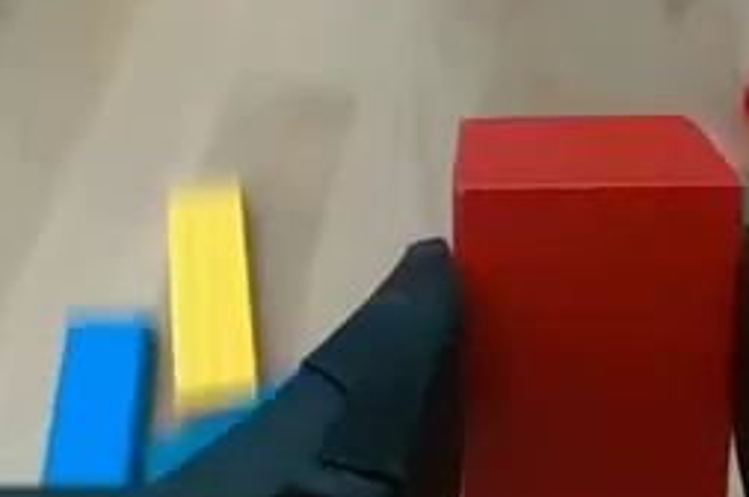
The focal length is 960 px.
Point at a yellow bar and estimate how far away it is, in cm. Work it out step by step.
Position in the image: (211, 309)
Edge pixels: (174, 299), (251, 294)
Span in pixels = √((251 − 174)² + (299 − 294)²) = 77 px
Real span ≈ 2.4 cm
Distance from the camera = focal length × real span ÷ span in pixels = 960 × 2.4 ÷ 77 = 29.9 cm
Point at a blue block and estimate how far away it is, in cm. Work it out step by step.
Position in the image: (105, 374)
Edge pixels: (58, 395), (149, 409)
Span in pixels = √((149 − 58)² + (409 − 395)²) = 92 px
Real span ≈ 2.6 cm
Distance from the camera = focal length × real span ÷ span in pixels = 960 × 2.6 ÷ 92 = 27.1 cm
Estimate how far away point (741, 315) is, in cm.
9.1
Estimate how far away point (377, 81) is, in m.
0.36
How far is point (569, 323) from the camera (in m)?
0.10
